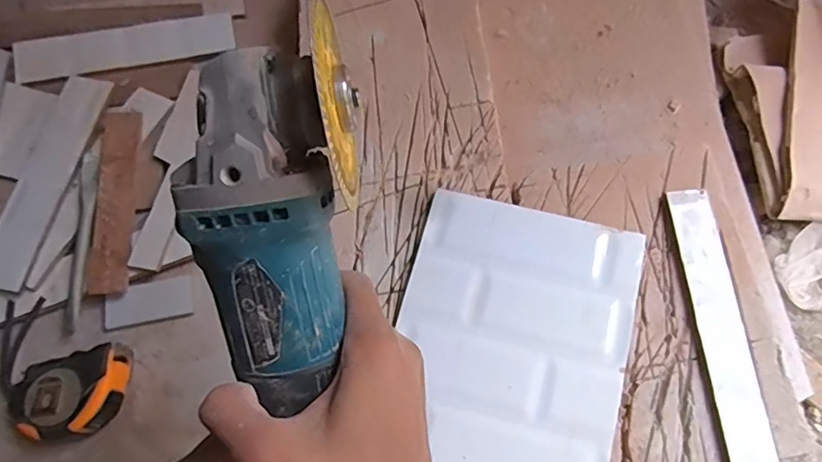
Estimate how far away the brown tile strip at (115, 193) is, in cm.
56.5
